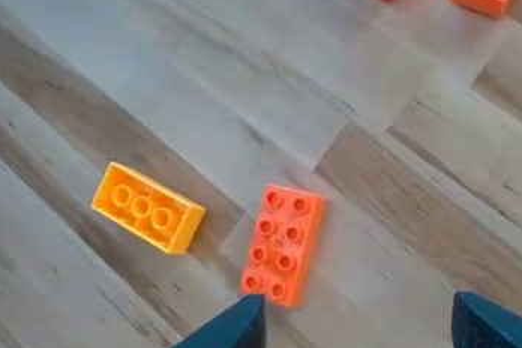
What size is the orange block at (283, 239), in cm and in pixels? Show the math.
Physical size ≈ 6.2 cm
Opposite edges: (268, 299), (296, 190)
Size in the image = √((296 - 268)² + (299 - 190)²) = 113 px
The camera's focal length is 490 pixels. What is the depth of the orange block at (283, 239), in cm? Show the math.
Distance from the camera = focal length × physical size / size in the image = 490 × 6.2 / 113 = 26.9 cm
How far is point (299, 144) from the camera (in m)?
0.29
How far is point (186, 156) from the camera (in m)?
0.31
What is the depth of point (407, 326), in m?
0.27
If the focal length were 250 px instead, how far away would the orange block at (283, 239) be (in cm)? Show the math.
Distance from the camera = focal length × physical size / size in the image = 250 × 6.2 / 113 = 13.7 cm
